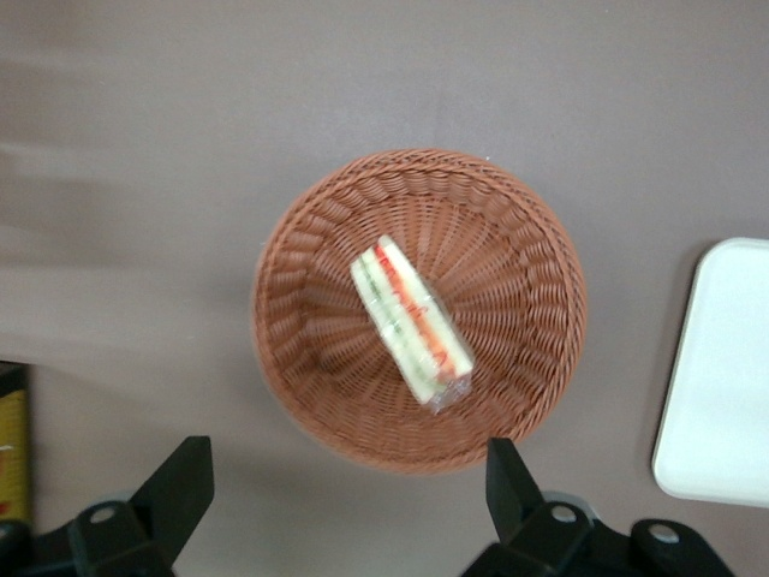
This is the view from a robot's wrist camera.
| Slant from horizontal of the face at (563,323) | 64 degrees |
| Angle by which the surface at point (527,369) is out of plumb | 31 degrees |
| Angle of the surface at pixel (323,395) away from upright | 36 degrees |
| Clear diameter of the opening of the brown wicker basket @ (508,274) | 27.3 cm |
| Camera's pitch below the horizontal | 79 degrees |
